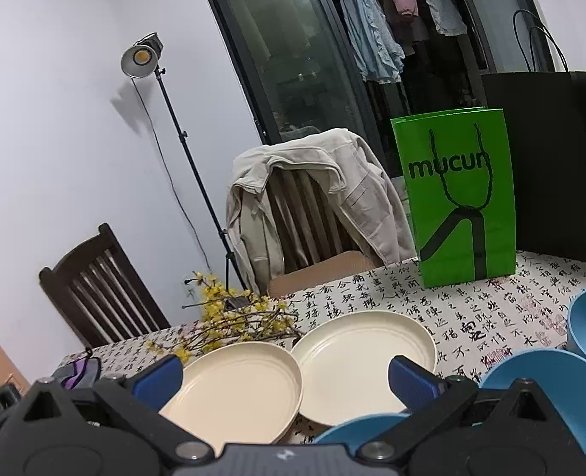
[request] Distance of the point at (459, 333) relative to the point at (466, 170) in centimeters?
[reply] Approx. 23 cm
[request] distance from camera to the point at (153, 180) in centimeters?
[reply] Approx. 162 cm
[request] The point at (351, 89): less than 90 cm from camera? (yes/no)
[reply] No
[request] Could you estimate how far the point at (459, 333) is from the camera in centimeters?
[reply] Approx. 38 cm
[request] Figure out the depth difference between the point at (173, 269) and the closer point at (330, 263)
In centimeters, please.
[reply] Approx. 37 cm
